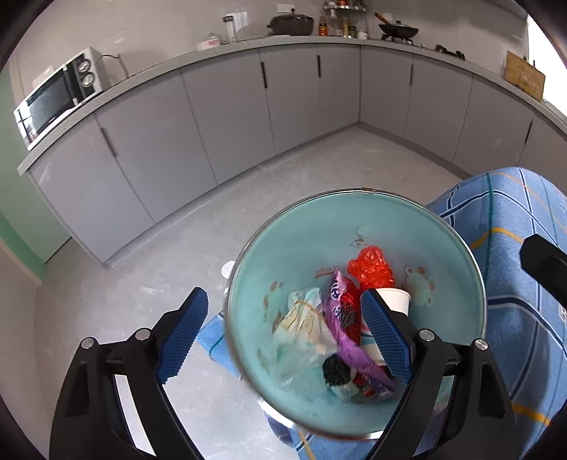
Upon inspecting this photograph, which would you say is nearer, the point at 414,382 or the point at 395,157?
the point at 414,382

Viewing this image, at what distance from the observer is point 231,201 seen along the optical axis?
3.807ft

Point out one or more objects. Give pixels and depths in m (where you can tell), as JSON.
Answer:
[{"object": "paper cup", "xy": [395, 299]}, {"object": "teal bin", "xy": [308, 226], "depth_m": 0.238}, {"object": "red bag", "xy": [370, 267], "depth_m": 0.240}, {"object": "clear bag", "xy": [301, 329]}, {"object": "purple wrapper", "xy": [342, 318], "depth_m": 0.227}]

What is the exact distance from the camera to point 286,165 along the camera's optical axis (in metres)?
1.32

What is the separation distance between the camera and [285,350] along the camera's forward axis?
17.0 centimetres

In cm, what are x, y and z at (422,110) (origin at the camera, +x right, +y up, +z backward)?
(90.5, 80.4, -105.1)

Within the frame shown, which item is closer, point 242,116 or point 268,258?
point 268,258

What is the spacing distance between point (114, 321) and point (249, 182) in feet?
3.49

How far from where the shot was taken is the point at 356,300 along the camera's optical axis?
9.62 inches

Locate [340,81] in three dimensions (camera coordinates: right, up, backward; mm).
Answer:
(376, 1012, -1176)

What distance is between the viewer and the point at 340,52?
101.3 centimetres

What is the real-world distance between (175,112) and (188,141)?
15.8 cm

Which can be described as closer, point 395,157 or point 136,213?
point 136,213

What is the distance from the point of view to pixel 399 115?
1219mm

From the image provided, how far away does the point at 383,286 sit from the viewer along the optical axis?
0.23m

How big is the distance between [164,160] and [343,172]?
0.97 metres

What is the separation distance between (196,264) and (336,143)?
121.7 cm

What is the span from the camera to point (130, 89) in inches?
21.67
